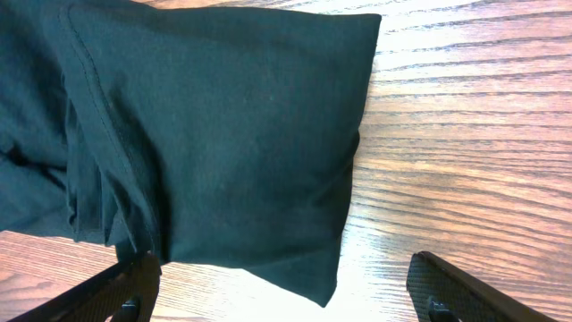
Operator: You're trying to reach the dark fabric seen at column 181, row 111. Move left or right? Tell me briefly.
Robot: Left, judging by the image.
Operator: Along the gripper's pointing direction, how far is the fingertip plane from the dark fabric, in metres? A rough figure will do. Tell me briefly.
Robot: 0.11 metres or so.
Operator: What's the image-vertical offset of the dark fabric from the gripper's line in the wrist camera, in metres? A rough figure will do. Answer in a sentence.
Robot: It's 0.02 metres up.
